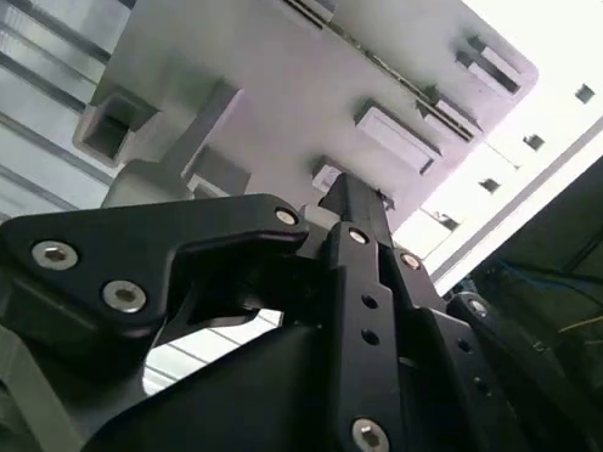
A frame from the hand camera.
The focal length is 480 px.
Depth-wise, pixel (110,6) exceeds pixel (220,445) by 22 cm.
Pixel (353,136) has a depth from the camera of 31 cm.
From the viewpoint of this photo, pixel (58,129) is 33 cm away.
The front-to-back separation from pixel (10,269) back to pixel (370,209) is 8 cm.
